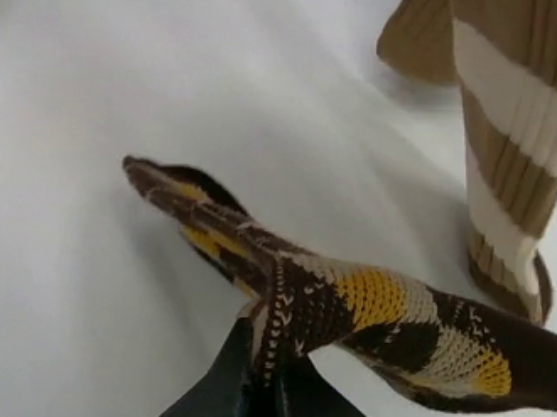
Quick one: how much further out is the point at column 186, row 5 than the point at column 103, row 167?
58 mm
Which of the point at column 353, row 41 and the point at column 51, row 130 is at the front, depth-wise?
the point at column 51, row 130
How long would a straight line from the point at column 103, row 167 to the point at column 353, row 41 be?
141 mm
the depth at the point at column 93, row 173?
275 mm
